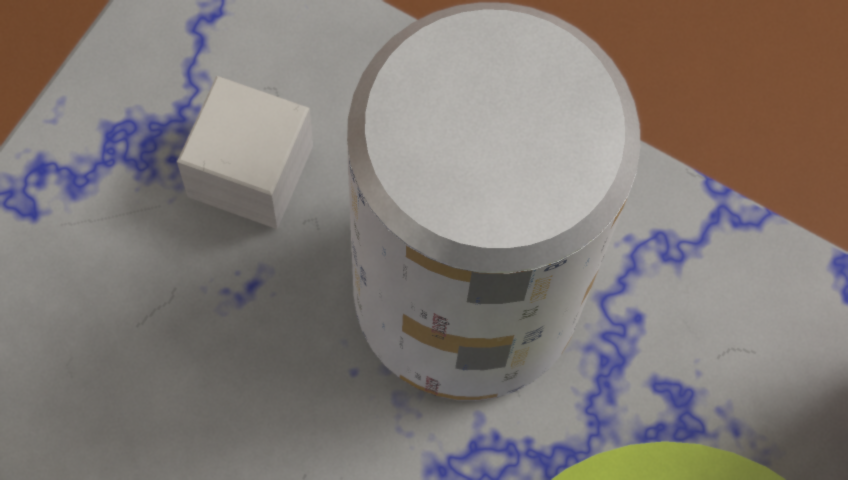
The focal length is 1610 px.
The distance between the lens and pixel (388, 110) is thirty-six centimetres.
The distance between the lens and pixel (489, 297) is thirty-seven centimetres.
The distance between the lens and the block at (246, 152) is forty-five centimetres.
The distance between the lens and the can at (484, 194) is thirty-five centimetres.
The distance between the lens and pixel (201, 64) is forty-nine centimetres.
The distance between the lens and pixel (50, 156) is forty-eight centimetres.
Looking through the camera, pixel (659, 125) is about one hundred thirty-one centimetres away.
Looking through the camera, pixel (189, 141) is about forty-five centimetres away.
